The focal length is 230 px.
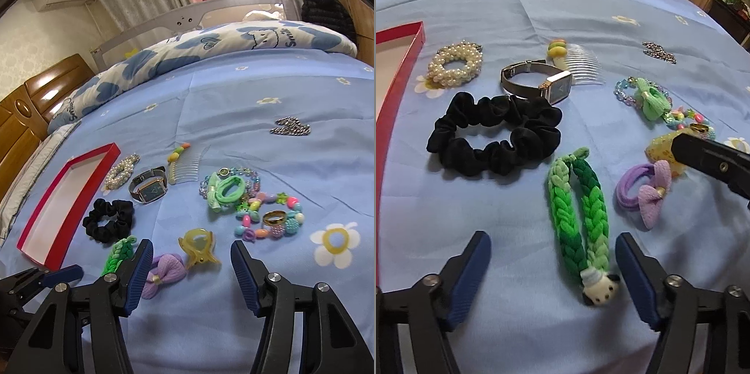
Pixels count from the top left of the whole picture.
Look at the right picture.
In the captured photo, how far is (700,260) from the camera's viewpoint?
0.136 metres

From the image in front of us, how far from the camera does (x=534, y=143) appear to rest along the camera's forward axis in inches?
5.52

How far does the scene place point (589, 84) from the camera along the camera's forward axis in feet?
0.681

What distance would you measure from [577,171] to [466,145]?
72mm

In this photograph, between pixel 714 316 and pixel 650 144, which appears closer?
pixel 714 316

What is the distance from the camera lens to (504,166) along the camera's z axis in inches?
5.35

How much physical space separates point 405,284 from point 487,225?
0.205 feet

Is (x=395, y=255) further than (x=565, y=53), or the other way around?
(x=565, y=53)

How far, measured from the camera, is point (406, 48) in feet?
0.609

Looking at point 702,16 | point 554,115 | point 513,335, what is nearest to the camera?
point 513,335

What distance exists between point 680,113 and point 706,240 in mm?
132

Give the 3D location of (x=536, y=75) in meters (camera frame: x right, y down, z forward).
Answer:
(-0.025, -0.107, 0.198)

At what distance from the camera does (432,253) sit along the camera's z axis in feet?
0.359

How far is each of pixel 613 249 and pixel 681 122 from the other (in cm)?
15.1

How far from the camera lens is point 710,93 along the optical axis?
0.871ft

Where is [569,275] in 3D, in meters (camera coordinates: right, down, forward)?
(0.004, 0.049, 0.119)

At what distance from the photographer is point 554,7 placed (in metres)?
0.282
